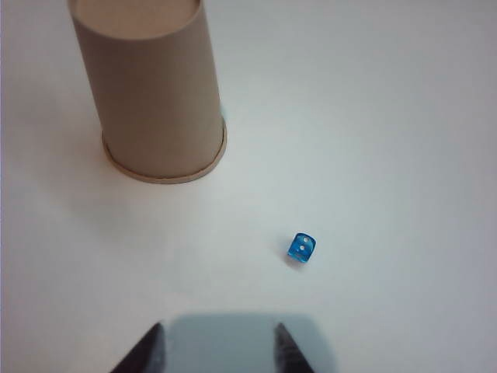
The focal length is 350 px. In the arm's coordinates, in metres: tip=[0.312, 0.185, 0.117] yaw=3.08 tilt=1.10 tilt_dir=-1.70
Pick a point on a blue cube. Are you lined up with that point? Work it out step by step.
Blue cube: pixel (303, 246)
Where the gripper would land if lowered straight down: (212, 356)
Offset right in the image ~ 0.043 m
Offset up in the image ~ 0.052 m
Image right, in the arm's axes = (cos(yaw), sin(yaw)) = (cos(3.08), sin(3.08)) = (-0.998, 0.062)
Image up, in the arm's axes = (-sin(yaw), cos(yaw)) = (-0.062, -0.998)
Move = offset right * image right + offset up * image up = 0.043 * (-0.998, 0.062) + 0.052 * (-0.062, -0.998) = (-0.046, -0.049) m
Goal = tip + move = (0.312, 0.185) + (-0.046, -0.049) = (0.266, 0.136) m
Distance to move = sqrt((-0.046)**2 + (-0.049)**2) = 0.067 m
Lined up (within 0.02 m)? 0.067 >= 0.02, so no
